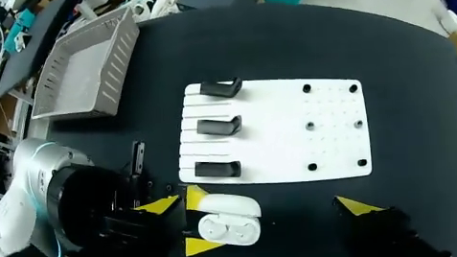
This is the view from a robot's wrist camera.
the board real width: 15.9cm
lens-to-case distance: 14.2cm
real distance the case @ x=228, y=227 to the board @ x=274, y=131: 17.8cm
